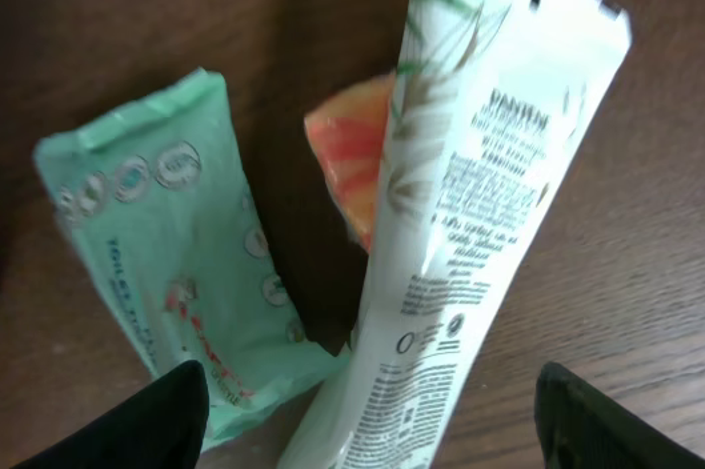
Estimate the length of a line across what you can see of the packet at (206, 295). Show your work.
Actual span: about 11.3 cm
Edges: (122, 107), (262, 418)
Apparent span = sqrt((262 - 122)^2 + (418 - 107)^2) = 341 px
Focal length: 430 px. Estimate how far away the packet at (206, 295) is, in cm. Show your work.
Distance = focal length * actual span / apparent span = 430 * 11.3 / 341 = 14.2 cm
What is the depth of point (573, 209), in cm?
16.6
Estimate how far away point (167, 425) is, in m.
0.078
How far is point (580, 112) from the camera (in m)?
0.127
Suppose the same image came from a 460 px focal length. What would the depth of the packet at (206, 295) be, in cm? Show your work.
Distance = focal length * actual span / apparent span = 460 * 11.3 / 341 = 15.2 cm
